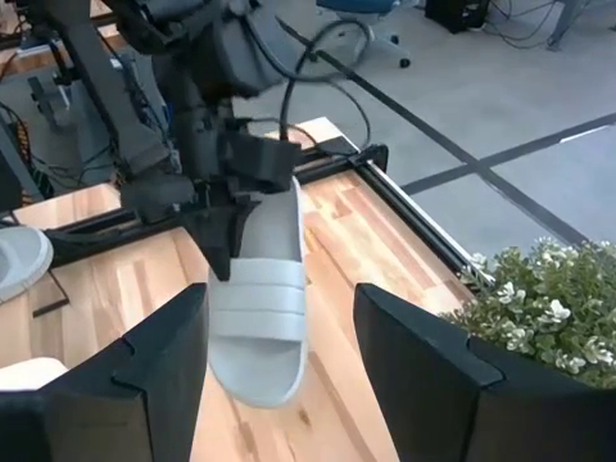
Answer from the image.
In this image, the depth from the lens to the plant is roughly 33.0 centimetres.
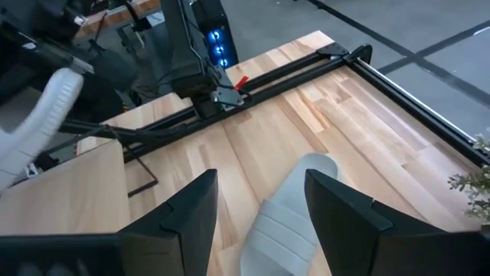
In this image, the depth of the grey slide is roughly 34.7 centimetres.
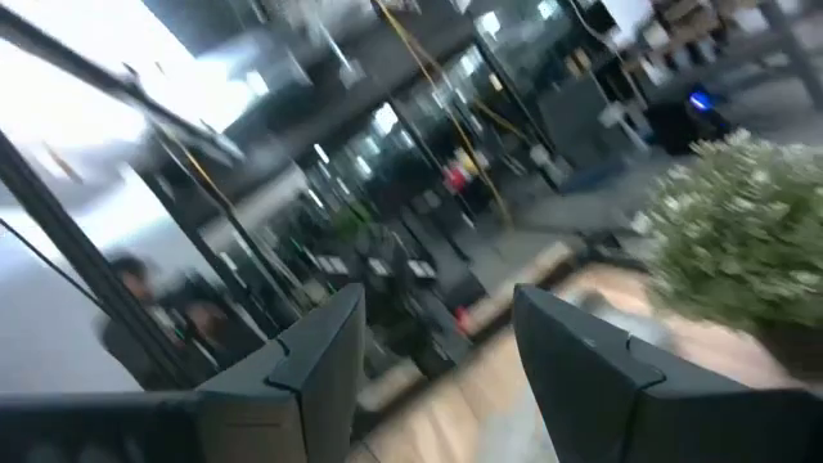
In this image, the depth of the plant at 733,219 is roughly 31.0 centimetres.
